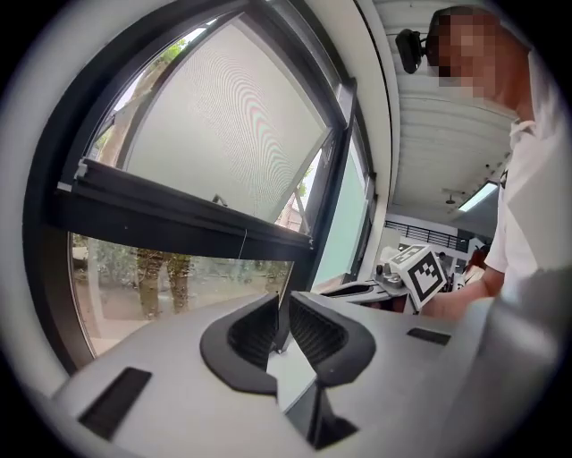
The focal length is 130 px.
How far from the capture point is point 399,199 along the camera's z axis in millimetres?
2937

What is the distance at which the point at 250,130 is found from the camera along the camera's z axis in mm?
515

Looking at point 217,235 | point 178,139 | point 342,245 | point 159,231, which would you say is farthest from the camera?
point 342,245

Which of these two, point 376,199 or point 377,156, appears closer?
point 377,156

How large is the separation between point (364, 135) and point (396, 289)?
1943mm

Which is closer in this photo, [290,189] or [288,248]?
[288,248]

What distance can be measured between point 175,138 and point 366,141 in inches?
80.39

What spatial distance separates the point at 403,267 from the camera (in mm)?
147

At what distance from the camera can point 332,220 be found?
72.7 centimetres

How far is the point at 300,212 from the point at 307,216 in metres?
0.046

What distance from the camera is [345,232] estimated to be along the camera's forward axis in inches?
56.42

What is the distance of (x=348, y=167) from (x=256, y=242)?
114.7 cm

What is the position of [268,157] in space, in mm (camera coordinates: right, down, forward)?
(-79, -357, 644)

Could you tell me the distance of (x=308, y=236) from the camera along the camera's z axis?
652mm

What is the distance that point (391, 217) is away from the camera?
418.4cm

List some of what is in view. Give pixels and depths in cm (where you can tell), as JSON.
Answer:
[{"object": "thin cord", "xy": [242, 245]}, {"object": "dark crossbar", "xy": [178, 210], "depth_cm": 22.6}, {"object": "pale roller blind", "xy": [223, 117], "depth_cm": 42.2}]

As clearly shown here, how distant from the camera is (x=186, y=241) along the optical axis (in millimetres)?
254

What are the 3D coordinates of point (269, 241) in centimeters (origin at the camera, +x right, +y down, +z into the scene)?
(-4.8, 4.8, 44.4)
